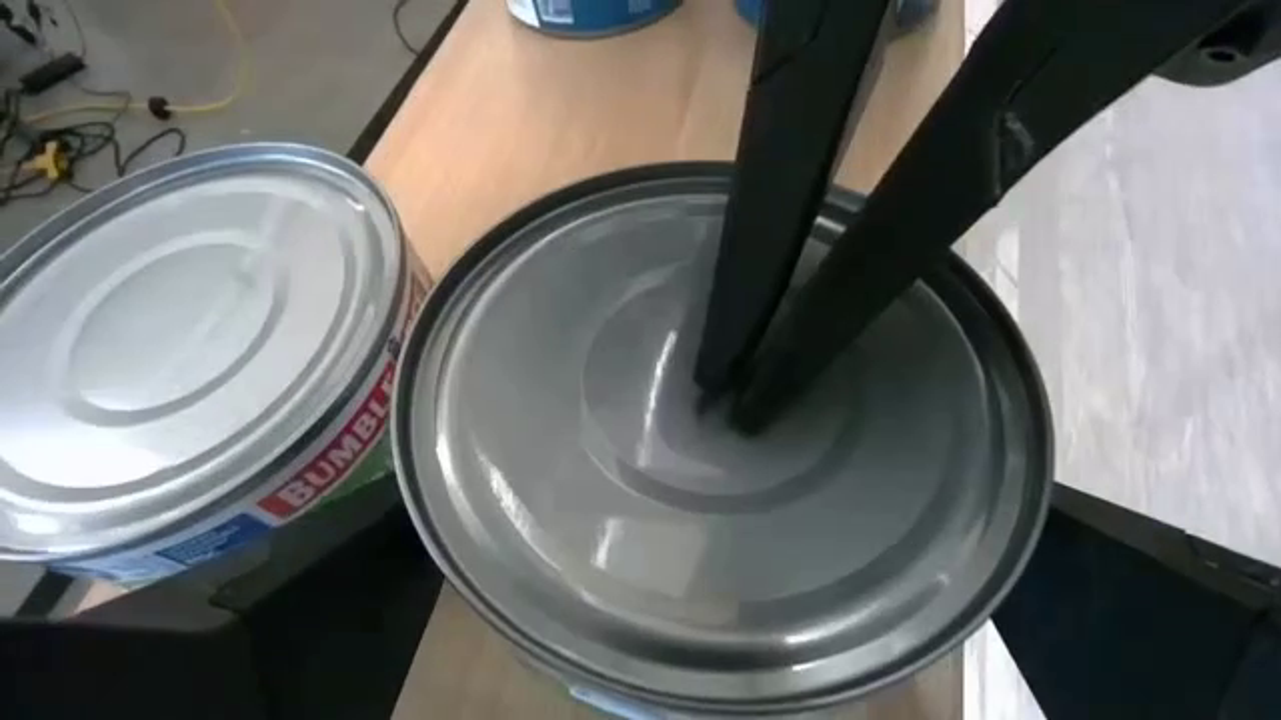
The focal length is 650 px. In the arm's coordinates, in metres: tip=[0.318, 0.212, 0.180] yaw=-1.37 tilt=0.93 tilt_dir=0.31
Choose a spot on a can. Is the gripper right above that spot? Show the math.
Can: pixel (723, 573)
Where the gripper would land: (706, 479)
Error right in the image ≈ 0.003 m
Error up in the image ≈ -0.022 m
Image right, in the arm's axes = (cos(yaw), sin(yaw)) = (cos(-1.37), sin(-1.37)) = (0.199, -0.980)
Image up, in the arm's axes = (-sin(yaw), cos(yaw)) = (0.980, 0.199)
Move = error right · image right + error up · image up = 0.003 · (0.199, -0.980) + (-0.022) · (0.980, 0.199) = (-0.021, -0.007) m
Goal = tip + move = (0.318, 0.212) + (-0.021, -0.007) = (0.297, 0.205) m
Length of the move = √((-0.021)² + (-0.007)²) = 0.022 m
Lined up (within 0.02 m)? 0.022 ≥ 0.02, so no
